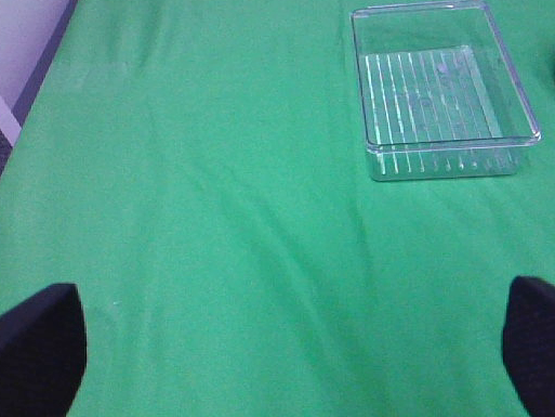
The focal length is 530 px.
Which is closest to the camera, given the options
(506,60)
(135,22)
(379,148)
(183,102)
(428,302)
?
(428,302)

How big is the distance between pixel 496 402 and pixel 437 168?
0.626 feet

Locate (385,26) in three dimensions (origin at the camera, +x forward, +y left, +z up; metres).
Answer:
(0.545, -0.113, 0.190)

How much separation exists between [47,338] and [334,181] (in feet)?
1.206

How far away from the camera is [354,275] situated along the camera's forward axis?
15.85 inches

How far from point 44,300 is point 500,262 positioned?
0.359m

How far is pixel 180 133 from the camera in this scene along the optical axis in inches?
20.08

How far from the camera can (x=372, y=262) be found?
1.338 feet

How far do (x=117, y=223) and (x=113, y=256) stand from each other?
3.2 centimetres

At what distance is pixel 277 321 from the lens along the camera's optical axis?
1.270 feet

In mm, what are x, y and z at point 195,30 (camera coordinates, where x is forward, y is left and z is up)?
(609, 95, 205)

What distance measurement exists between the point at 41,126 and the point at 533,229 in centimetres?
45.8

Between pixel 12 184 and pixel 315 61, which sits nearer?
pixel 12 184

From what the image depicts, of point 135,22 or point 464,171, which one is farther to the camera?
point 135,22

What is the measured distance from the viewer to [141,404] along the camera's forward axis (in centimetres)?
36.4

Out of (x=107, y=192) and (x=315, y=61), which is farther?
(x=315, y=61)

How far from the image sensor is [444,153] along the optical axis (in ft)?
1.475

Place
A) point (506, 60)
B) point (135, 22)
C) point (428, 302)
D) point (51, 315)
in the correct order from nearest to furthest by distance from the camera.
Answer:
1. point (51, 315)
2. point (428, 302)
3. point (506, 60)
4. point (135, 22)

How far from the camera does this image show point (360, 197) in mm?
445

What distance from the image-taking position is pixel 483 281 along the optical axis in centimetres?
39.0

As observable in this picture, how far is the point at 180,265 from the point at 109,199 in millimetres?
99

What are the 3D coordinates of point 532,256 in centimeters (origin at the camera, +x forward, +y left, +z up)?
(39.8, -19.0, -3.5)

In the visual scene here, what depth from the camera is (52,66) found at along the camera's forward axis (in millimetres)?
590
